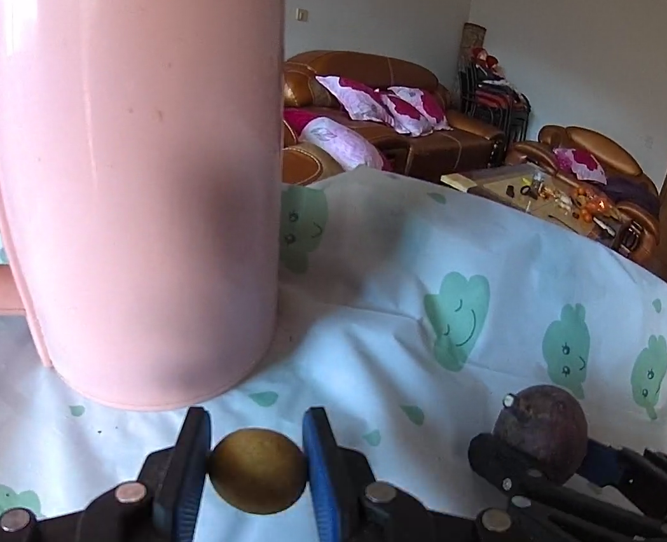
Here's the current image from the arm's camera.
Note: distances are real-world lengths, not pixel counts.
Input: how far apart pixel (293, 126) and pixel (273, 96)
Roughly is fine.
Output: 1.19 m
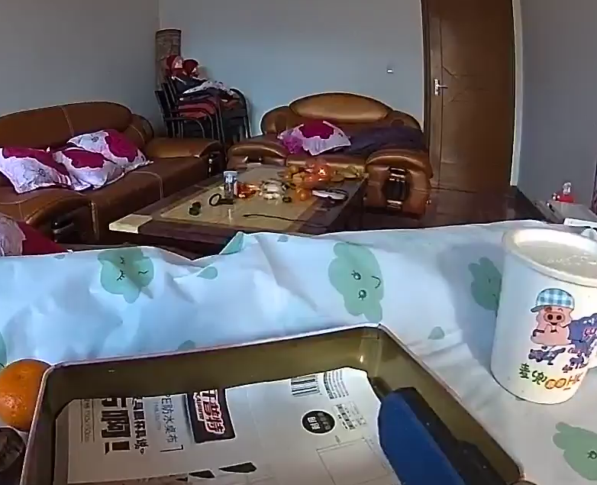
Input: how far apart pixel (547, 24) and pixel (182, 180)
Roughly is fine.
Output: 3.16 m
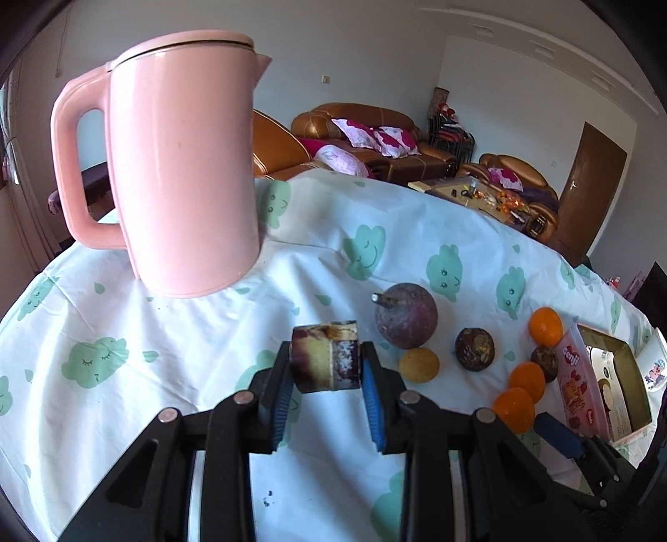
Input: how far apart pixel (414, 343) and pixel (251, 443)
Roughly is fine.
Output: 0.14 m
